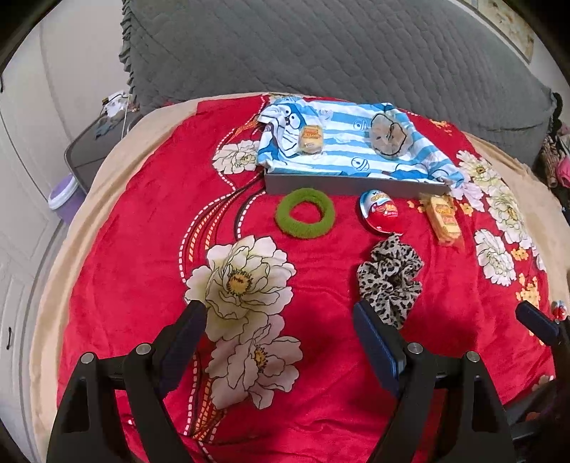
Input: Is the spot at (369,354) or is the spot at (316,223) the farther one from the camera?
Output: That would be the spot at (316,223).
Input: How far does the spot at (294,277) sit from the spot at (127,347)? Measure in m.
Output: Best guess: 0.201 metres.
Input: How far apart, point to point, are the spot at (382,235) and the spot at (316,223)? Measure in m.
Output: Roughly 0.089 metres in a straight line.
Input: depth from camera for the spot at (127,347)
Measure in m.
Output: The camera is 0.168 metres from the spot at (127,347).
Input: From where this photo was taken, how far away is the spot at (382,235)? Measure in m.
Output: Roughly 0.265 metres.
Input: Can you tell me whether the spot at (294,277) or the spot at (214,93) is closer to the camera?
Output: The spot at (294,277), it seems.
